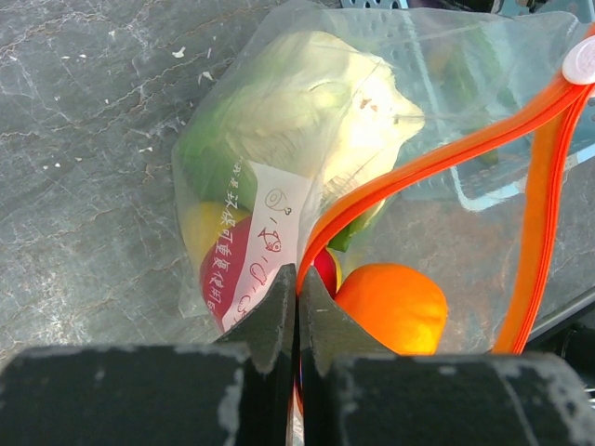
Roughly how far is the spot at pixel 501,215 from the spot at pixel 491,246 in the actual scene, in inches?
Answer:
About 1.4 in, straight-line.
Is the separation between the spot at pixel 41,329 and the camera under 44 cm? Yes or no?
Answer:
yes
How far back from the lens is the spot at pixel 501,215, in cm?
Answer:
About 42.9 cm from the camera.
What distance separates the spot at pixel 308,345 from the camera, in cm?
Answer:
Roughly 8.0 cm.
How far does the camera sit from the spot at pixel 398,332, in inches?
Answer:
7.4 in.
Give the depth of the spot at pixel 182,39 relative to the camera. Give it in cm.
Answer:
Depth: 30.2 cm.
